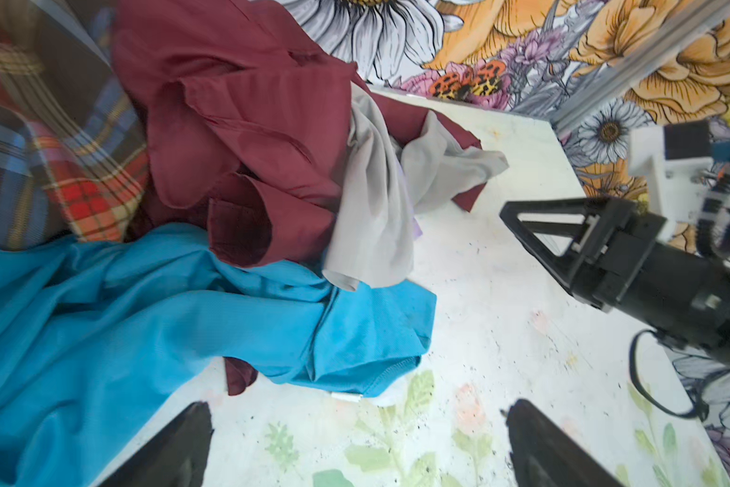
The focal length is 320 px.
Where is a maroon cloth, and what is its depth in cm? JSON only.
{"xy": [242, 93], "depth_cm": 20.4}
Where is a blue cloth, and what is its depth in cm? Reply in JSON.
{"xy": [67, 332], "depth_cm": 19.4}
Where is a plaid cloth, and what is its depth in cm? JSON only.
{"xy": [35, 146], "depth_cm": 16.6}
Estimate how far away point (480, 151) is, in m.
0.480
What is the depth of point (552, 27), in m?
0.507
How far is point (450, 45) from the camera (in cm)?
48.7
